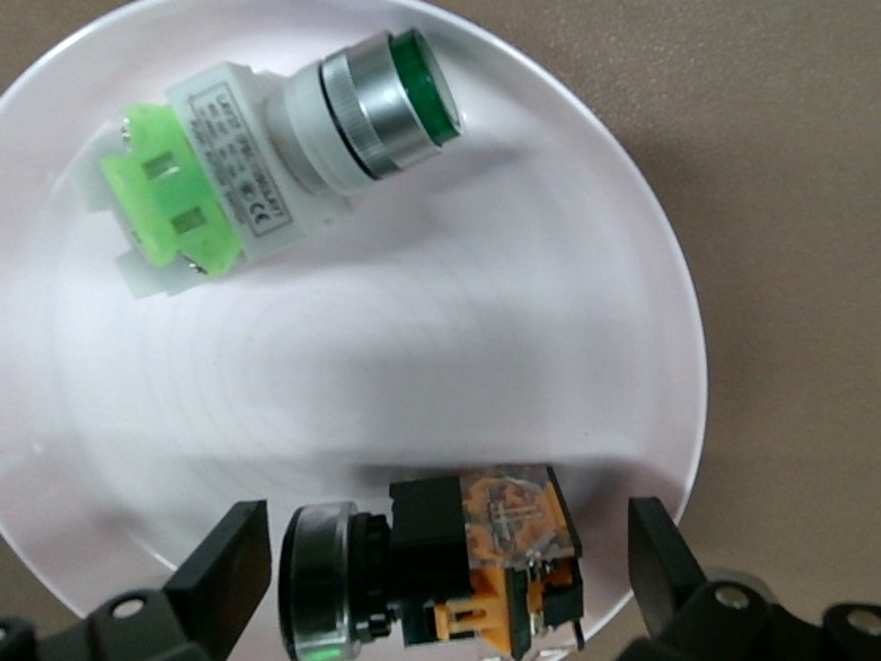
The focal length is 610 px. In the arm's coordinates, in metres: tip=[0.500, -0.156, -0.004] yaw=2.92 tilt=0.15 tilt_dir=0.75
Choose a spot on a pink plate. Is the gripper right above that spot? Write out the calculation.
Pink plate: pixel (453, 365)
Spot straight below the gripper: (447, 509)
Gap right in the image: about 0.002 m
Gap up in the image: about 0.040 m
Image right, in the arm's axes = (cos(yaw), sin(yaw)) = (cos(2.92), sin(2.92)) = (-0.976, 0.220)
Image up, in the arm's axes = (-sin(yaw), cos(yaw)) = (-0.220, -0.976)
Move = gap right * image right + gap up * image up = 0.002 * (-0.976, 0.220) + 0.040 * (-0.220, -0.976) = (-0.011, -0.039) m
New position = tip + move = (0.500, -0.156) + (-0.011, -0.039) = (0.489, -0.195) m
Distance to move = sqrt((-0.011)^2 + (-0.039)^2) = 0.041 m
Lined up (within 0.02 m)? 0.041 >= 0.02, so no
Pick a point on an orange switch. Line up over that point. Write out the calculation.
Orange switch: pixel (460, 550)
Spot straight below the gripper: (447, 509)
Gap right in the image: about 0.007 m
Gap up in the image: about 0.007 m, ignoring height (the point only appears below the landing spot because of the viewpoint)
Image right, in the arm's axes = (cos(yaw), sin(yaw)) = (cos(2.92), sin(2.92)) = (-0.976, 0.220)
Image up, in the arm's axes = (-sin(yaw), cos(yaw)) = (-0.220, -0.976)
Move = gap right * image right + gap up * image up = 0.007 * (-0.976, 0.220) + 0.007 * (-0.220, -0.976) = (-0.008, -0.005) m
New position = tip + move = (0.500, -0.156) + (-0.008, -0.005) = (0.492, -0.161) m
Distance to move = sqrt((-0.008)^2 + (-0.005)^2) = 0.009 m
Lined up to begin with (within 0.02 m)? 0.009 < 0.02, so yes
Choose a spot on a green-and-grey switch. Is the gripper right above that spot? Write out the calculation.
Green-and-grey switch: pixel (281, 160)
Spot straight below the gripper: (447, 509)
Gap right in the image: about -0.027 m
Gap up in the image: about 0.093 m
Image right, in the arm's axes = (cos(yaw), sin(yaw)) = (cos(2.92), sin(2.92)) = (-0.976, 0.220)
Image up, in the arm's axes = (-sin(yaw), cos(yaw)) = (-0.220, -0.976)
Move = gap right * image right + gap up * image up = -0.027 * (-0.976, 0.220) + 0.093 * (-0.220, -0.976) = (0.006, -0.097) m
New position = tip + move = (0.500, -0.156) + (0.006, -0.097) = (0.506, -0.253) m
Distance to move = sqrt(0.006^2 + (-0.097)^2) = 0.097 m
Lined up (within 0.02 m)? 0.097 >= 0.02, so no
